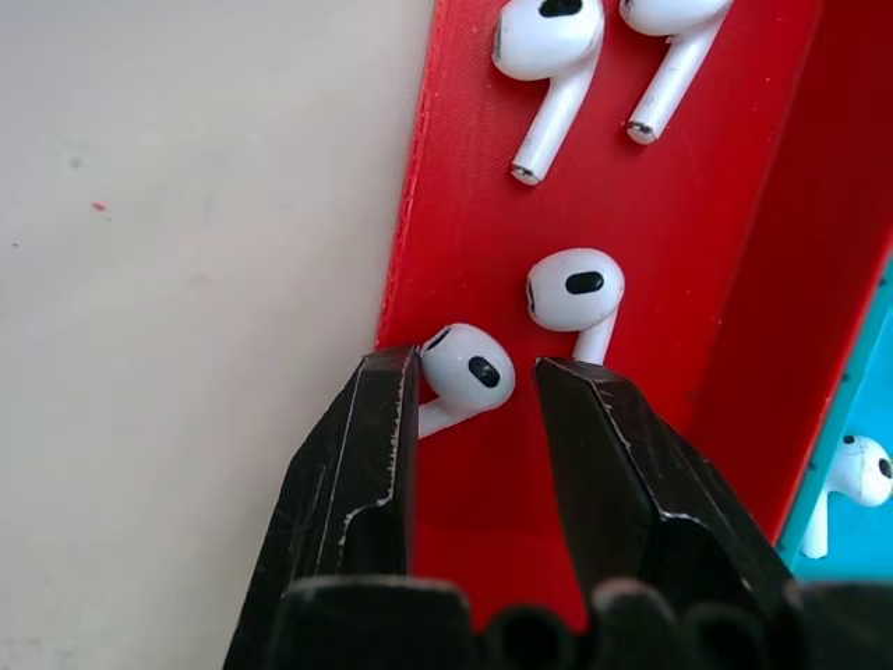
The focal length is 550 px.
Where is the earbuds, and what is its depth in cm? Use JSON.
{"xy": [468, 369], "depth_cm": 10.0}
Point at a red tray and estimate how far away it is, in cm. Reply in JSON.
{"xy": [754, 237], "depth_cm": 11.1}
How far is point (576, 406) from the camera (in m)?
0.081
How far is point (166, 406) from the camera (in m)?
0.104
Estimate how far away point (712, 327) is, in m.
0.116
